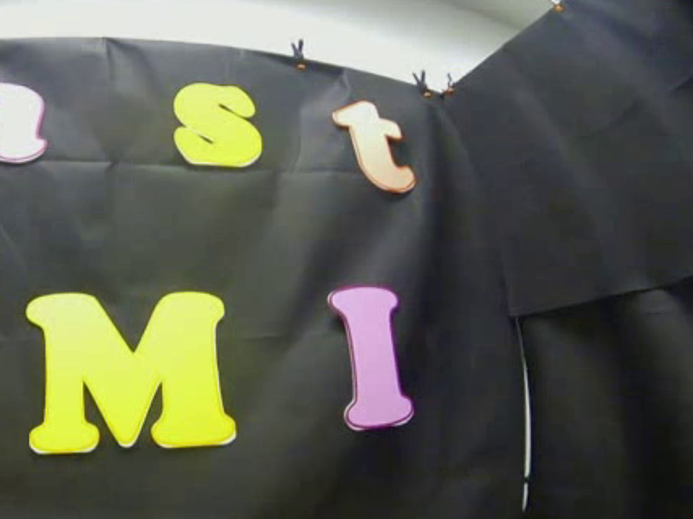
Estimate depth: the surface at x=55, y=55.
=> around 895 mm
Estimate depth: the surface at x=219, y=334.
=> around 813 mm
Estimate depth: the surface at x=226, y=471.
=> around 722 mm
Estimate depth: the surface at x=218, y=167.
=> around 965 mm
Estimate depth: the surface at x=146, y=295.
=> around 785 mm
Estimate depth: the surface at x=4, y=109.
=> around 793 mm
